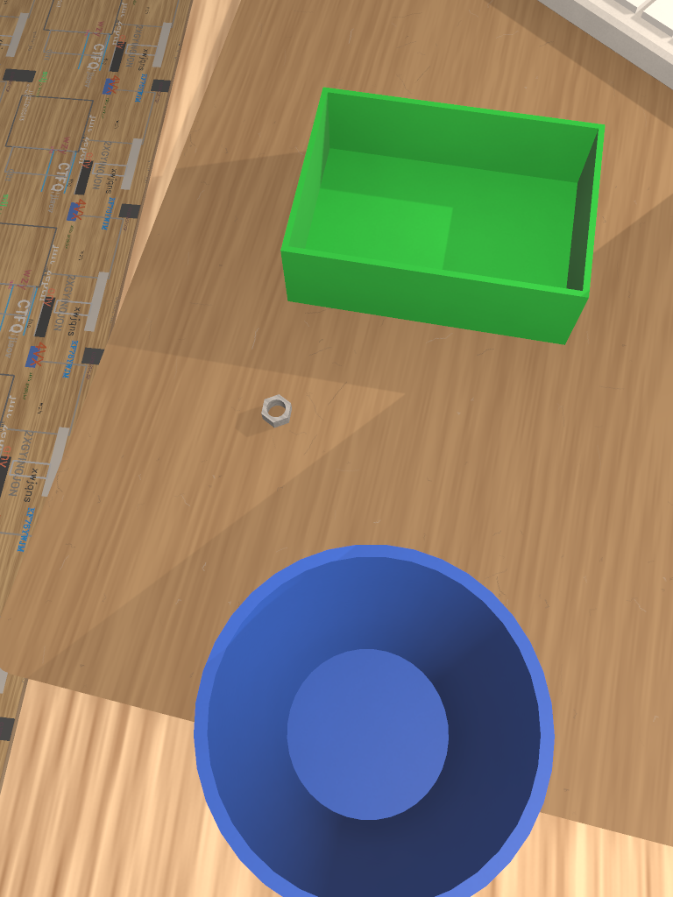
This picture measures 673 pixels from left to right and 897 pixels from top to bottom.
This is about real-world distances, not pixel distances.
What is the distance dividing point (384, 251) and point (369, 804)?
19.5 cm

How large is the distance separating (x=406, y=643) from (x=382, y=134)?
19.6cm

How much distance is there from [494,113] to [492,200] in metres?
0.033

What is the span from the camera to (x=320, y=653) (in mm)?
244

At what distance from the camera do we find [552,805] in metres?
0.241

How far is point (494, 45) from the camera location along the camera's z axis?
0.351 meters

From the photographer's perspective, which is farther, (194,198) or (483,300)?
(194,198)

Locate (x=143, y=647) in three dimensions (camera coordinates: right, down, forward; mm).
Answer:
(-62, 64, 260)

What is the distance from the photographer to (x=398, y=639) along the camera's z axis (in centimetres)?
24.0

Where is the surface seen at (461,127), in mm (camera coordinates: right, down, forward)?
(47, -121, 304)

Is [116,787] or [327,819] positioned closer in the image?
[327,819]

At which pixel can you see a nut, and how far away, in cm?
(273,403), 28.8 cm

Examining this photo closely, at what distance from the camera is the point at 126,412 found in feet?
0.952

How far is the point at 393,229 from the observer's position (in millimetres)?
313

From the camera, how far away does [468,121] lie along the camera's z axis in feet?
0.987

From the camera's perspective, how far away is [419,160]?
0.325 metres

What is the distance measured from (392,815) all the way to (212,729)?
3.35 inches

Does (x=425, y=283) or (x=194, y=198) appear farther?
(x=194, y=198)
